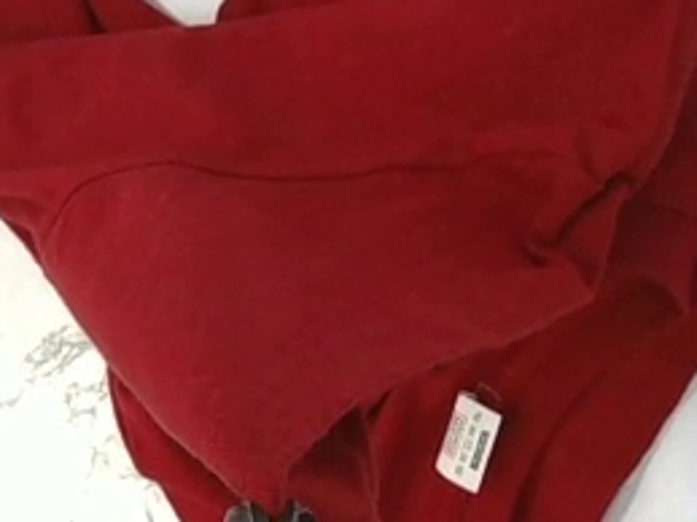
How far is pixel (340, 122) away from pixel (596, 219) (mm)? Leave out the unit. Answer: 83
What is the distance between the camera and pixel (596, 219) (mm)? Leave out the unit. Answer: 281
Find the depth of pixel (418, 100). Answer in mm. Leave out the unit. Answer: 307
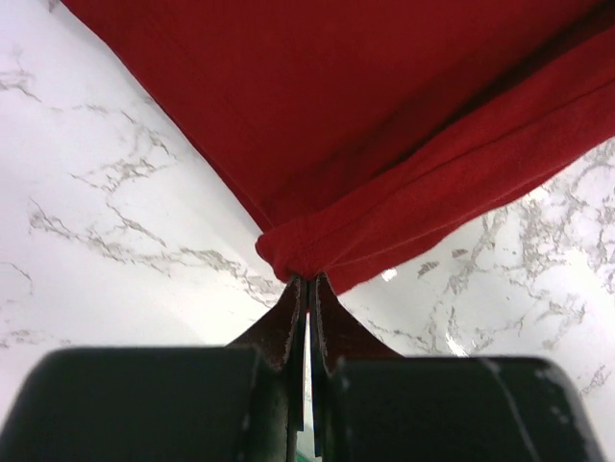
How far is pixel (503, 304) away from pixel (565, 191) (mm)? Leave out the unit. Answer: 77
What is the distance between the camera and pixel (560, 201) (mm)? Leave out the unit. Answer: 207
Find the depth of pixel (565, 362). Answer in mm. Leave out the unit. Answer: 254
